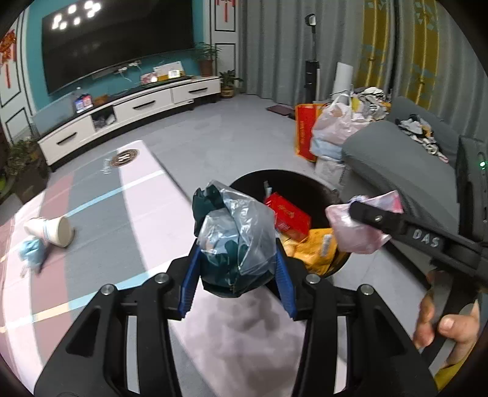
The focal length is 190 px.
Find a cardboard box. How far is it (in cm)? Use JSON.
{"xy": [292, 222], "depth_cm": 31.2}
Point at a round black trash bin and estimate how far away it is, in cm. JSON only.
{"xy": [302, 191], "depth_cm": 36.0}
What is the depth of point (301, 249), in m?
0.302
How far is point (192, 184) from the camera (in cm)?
99.5
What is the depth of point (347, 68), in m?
1.082
